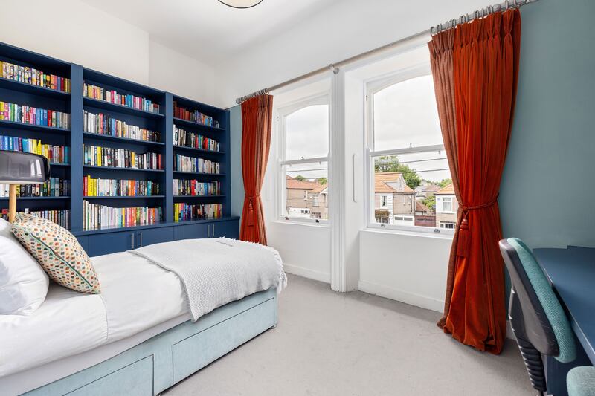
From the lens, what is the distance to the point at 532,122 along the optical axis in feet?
6.39

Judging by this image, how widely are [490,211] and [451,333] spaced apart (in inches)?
37.8

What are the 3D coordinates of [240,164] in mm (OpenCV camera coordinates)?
(-853, -502, 4098)

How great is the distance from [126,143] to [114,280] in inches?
99.4

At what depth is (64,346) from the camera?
42.3 inches

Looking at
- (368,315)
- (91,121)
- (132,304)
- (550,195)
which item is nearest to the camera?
(132,304)

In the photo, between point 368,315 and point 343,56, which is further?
point 343,56

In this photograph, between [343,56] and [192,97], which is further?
[192,97]

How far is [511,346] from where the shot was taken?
1.95 meters

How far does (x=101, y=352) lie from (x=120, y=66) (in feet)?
10.9

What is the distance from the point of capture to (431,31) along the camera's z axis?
2248 millimetres

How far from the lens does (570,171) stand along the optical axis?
1.83 m

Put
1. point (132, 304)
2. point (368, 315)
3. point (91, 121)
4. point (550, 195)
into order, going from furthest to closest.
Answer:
point (91, 121) → point (368, 315) → point (550, 195) → point (132, 304)

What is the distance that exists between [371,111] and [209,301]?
8.55 ft

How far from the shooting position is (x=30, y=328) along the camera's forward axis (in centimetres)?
101

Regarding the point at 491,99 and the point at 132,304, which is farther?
the point at 491,99

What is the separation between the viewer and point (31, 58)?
255 centimetres

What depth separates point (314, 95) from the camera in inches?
143

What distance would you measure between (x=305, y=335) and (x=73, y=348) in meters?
1.43

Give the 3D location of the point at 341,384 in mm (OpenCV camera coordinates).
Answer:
(252, 1063, 1557)

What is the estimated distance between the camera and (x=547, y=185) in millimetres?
1914

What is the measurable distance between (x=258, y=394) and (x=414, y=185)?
2321 millimetres

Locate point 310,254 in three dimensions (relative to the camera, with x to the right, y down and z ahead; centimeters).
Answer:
(17, 72, 351)
